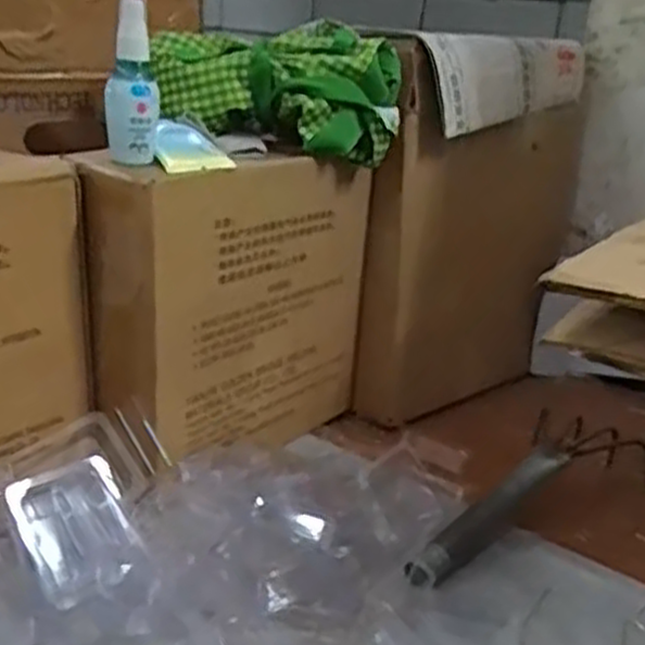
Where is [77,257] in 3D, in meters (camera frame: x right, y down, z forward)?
(-0.187, -0.049, 0.664)

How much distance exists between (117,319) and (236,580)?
0.22m

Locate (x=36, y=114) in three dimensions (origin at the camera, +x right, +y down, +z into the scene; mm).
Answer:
(-269, -195, 821)

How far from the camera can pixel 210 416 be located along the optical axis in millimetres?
733

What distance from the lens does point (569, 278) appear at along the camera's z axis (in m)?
0.50

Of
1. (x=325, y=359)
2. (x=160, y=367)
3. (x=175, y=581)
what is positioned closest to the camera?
(x=175, y=581)

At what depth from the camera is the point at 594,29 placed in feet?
3.40

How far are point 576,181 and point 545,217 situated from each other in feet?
0.27

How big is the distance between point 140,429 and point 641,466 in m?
0.48

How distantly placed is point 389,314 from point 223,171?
0.26 metres

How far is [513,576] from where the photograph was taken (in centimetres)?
65.3

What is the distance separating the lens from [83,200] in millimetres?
660

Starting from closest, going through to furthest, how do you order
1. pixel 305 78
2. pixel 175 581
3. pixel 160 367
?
pixel 175 581 < pixel 160 367 < pixel 305 78

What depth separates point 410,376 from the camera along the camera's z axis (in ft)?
2.96

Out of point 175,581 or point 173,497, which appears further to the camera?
point 173,497

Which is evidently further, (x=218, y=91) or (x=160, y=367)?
(x=218, y=91)

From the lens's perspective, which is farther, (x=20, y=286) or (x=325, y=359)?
(x=325, y=359)

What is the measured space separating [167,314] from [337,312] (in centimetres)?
22.5

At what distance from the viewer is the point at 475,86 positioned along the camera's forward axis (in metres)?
0.82

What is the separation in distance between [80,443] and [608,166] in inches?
28.15

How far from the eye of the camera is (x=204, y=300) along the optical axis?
2.266 feet

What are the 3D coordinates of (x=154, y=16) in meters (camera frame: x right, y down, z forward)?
(-0.167, -0.304, 0.875)

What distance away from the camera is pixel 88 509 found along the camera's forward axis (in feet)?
1.95
